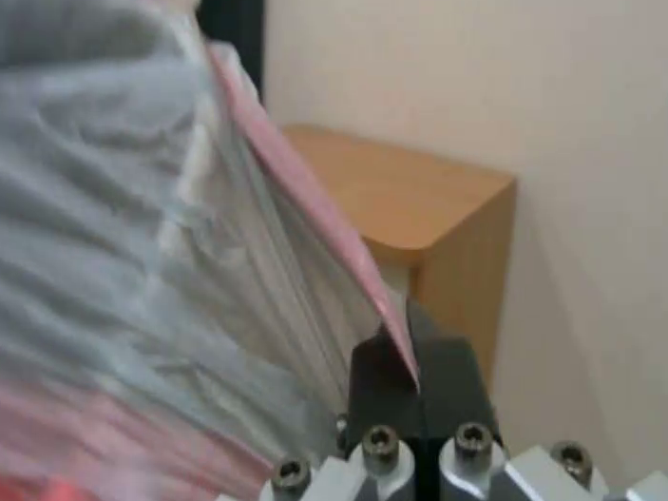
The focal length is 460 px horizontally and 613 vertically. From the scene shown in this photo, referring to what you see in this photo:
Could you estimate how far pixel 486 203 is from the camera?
53.7cm

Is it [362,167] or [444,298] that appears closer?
[444,298]

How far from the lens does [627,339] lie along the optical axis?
603mm

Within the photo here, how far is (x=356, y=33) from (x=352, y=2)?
0.120 ft

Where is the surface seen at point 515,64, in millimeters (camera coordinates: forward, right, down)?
(631, 252, -194)

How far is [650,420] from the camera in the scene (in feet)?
1.98

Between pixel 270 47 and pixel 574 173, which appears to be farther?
pixel 270 47

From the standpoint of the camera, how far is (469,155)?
0.69 meters

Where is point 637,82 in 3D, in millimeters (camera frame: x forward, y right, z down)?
(551, 378, -158)

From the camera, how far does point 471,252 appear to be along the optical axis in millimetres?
516

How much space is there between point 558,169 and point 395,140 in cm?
25.3

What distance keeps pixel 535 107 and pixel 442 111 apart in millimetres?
137

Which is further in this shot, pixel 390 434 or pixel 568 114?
pixel 568 114

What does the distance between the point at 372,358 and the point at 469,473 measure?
0.04 metres

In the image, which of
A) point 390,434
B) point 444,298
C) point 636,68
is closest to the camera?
point 390,434

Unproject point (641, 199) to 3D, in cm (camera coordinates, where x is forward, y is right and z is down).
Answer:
(56.8, 40.0, -5.1)

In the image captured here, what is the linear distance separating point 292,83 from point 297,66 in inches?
1.02

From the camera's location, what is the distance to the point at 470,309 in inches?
21.97

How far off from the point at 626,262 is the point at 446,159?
0.892 feet

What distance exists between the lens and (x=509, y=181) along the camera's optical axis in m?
0.61

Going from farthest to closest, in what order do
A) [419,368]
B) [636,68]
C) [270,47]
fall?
[270,47], [636,68], [419,368]

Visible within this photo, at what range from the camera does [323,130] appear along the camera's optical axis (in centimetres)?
79.3

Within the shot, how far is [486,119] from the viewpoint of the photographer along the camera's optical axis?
0.67 m
